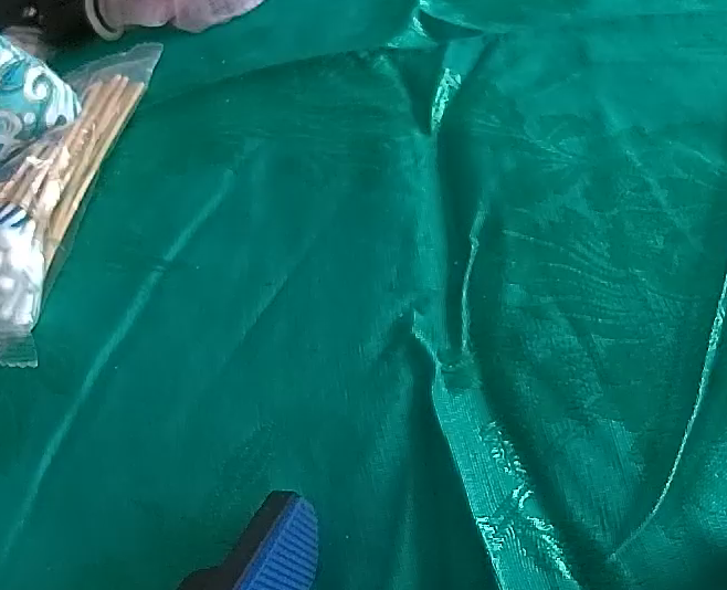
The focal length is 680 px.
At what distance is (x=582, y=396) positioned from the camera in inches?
5.01

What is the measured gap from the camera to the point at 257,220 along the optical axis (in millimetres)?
182

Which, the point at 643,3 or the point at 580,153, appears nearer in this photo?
the point at 580,153

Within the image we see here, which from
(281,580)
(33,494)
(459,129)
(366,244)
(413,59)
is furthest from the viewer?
(413,59)

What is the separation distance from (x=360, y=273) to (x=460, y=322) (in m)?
0.029

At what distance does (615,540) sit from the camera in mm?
107

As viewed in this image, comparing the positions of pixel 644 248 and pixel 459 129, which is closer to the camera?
pixel 644 248

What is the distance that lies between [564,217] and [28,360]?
0.470 ft

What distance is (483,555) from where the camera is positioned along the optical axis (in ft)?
0.365

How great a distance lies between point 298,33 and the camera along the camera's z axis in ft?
0.822

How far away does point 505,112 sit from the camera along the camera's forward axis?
19.2cm

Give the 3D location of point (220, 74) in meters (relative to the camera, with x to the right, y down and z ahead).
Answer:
(-0.056, -0.080, 0.241)

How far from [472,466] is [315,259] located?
0.068m

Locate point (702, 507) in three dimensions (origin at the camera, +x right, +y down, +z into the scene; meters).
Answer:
(0.059, 0.038, 0.107)

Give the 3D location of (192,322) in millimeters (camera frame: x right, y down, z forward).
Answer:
(-42, 6, 163)

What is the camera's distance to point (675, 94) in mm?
185

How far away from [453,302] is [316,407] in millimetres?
38

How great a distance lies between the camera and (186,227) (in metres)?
0.187

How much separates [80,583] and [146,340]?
6.1 centimetres

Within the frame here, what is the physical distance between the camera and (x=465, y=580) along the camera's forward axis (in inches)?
4.30

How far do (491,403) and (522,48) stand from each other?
0.448ft

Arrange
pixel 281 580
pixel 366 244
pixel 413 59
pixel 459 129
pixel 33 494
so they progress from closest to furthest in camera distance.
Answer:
1. pixel 281 580
2. pixel 33 494
3. pixel 366 244
4. pixel 459 129
5. pixel 413 59

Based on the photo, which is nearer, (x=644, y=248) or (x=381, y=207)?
(x=644, y=248)
